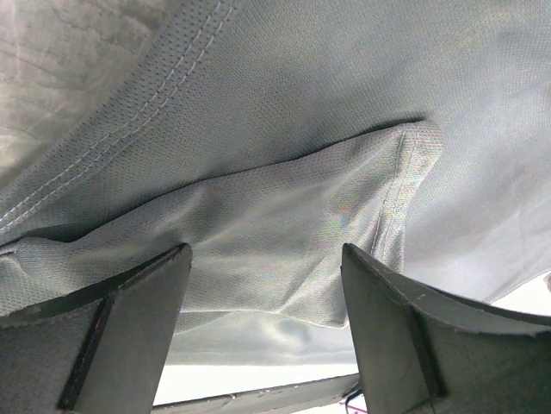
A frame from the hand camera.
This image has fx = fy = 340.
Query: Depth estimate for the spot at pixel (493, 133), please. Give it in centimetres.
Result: 16.4
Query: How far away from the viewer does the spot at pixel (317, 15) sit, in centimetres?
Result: 8.9
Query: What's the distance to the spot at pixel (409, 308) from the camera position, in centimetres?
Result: 7.9
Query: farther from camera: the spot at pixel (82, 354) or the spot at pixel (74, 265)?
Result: spot at pixel (74, 265)
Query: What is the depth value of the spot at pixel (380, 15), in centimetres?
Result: 9.6
